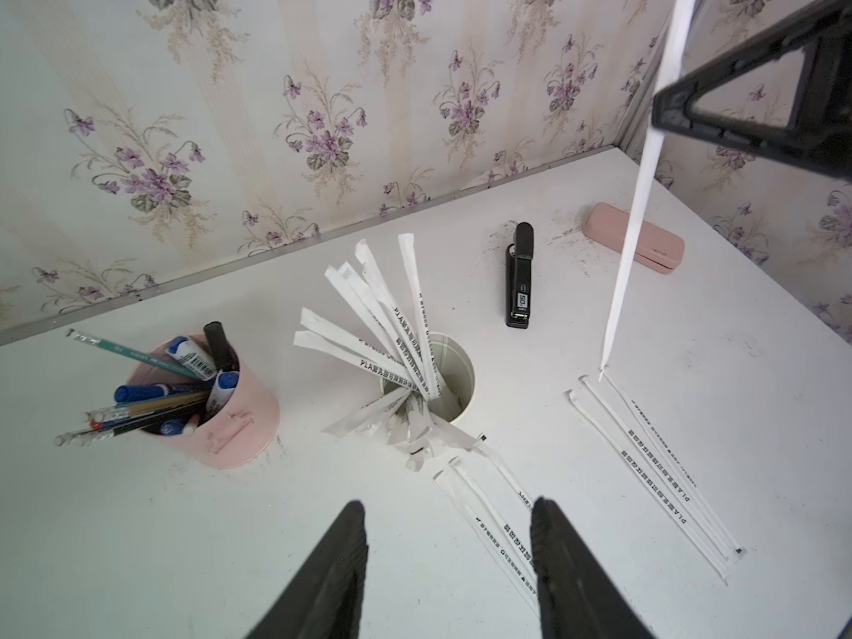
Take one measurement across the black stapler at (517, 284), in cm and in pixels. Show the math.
Physical span ≈ 15.3 cm
Opposite edges: (515, 328), (521, 222)
Span in the image = √((521 − 515)² + (328 − 222)²) = 106 px
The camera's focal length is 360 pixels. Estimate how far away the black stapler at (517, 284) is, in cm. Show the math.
Depth = focal length × physical span ÷ span in the image = 360 × 15.3 ÷ 106 = 52.0 cm
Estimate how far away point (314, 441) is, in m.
0.410
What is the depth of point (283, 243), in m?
0.576
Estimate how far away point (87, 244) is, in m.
0.438
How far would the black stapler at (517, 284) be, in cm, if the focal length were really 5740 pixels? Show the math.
Depth = focal length × physical span ÷ span in the image = 5740 × 15.3 ÷ 106 = 828.5 cm
